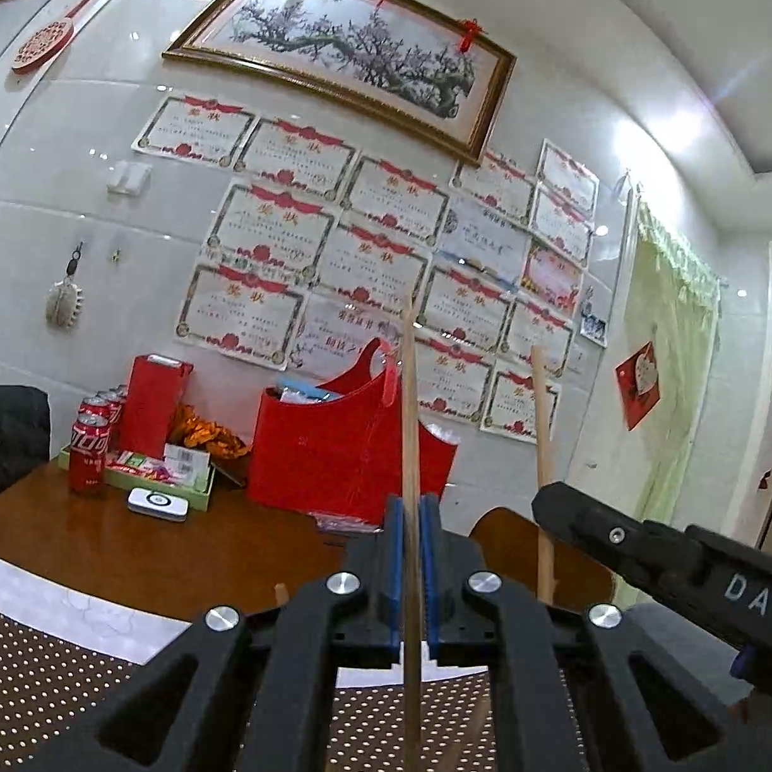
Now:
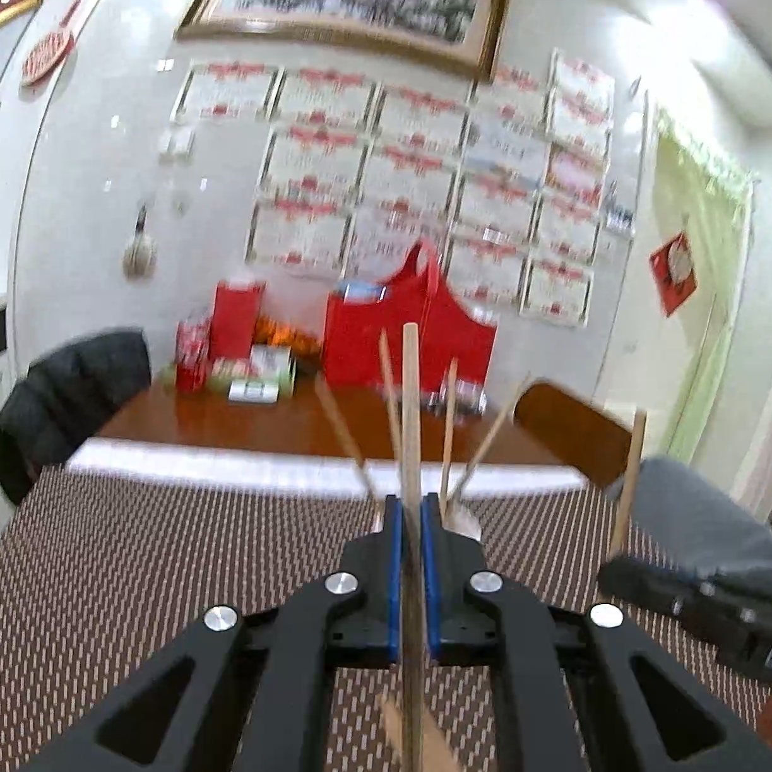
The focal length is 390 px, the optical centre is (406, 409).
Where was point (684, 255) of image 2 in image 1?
[650, 365]
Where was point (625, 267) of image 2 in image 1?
[594, 381]
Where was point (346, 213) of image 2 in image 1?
[297, 294]
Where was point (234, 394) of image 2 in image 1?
[135, 501]
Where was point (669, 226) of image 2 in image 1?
[637, 336]
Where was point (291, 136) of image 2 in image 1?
[251, 195]
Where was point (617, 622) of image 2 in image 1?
on the gripper
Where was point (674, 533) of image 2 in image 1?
hidden
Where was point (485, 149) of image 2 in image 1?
[462, 239]
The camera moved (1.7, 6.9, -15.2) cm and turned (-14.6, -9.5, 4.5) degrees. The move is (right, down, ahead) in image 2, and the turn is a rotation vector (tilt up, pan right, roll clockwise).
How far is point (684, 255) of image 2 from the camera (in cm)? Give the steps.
In image 1: (650, 365)
Lens distortion: too large to triangulate
Depth by eye ≈ 136.1 cm
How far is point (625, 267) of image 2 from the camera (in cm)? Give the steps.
In image 1: (594, 381)
Lens distortion: too large to triangulate
Depth by eye ≈ 119.9 cm
